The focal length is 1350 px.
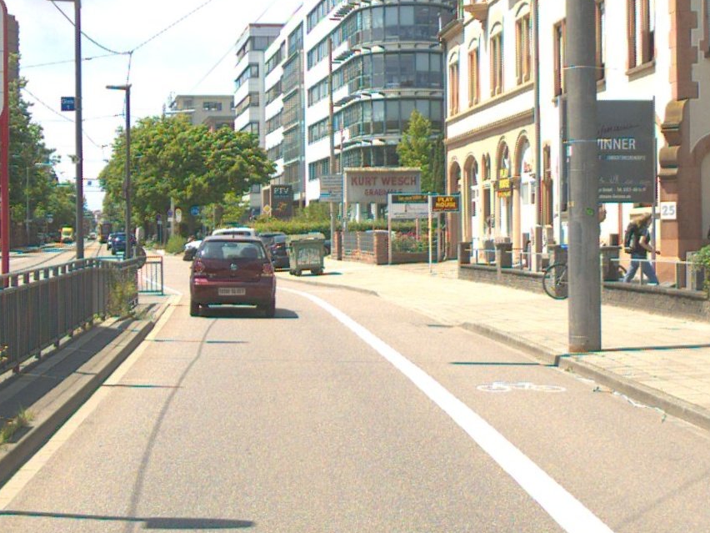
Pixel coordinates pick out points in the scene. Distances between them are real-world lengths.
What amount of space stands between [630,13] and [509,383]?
2155cm

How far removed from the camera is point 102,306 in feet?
67.6

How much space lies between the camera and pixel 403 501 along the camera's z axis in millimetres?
7956

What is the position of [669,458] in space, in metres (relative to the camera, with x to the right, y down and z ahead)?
(2.20, 1.28, 9.57)

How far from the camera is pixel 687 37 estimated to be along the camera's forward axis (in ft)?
99.8

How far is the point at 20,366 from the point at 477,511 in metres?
6.57

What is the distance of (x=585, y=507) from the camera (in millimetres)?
7763

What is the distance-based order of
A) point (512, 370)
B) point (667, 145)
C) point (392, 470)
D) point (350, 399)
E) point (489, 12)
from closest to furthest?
1. point (392, 470)
2. point (350, 399)
3. point (512, 370)
4. point (667, 145)
5. point (489, 12)

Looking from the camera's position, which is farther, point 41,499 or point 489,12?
point 489,12

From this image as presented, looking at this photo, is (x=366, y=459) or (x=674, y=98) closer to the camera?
(x=366, y=459)

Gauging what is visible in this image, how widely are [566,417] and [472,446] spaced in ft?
5.74

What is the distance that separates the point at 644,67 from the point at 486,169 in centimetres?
1879

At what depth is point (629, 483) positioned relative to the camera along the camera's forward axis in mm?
8535

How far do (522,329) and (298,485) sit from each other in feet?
40.0

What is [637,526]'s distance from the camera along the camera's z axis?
7452 mm

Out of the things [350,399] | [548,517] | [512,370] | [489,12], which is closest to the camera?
[548,517]

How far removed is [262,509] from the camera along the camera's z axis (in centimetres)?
758

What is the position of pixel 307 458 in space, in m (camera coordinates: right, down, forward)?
(-0.33, 1.26, 9.31)

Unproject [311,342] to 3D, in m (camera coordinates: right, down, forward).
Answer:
(-0.63, 1.03, 19.23)

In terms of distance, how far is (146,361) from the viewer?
16.1 metres

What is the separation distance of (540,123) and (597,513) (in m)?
35.5

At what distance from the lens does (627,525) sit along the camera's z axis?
7.44 metres

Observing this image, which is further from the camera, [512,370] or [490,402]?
[512,370]
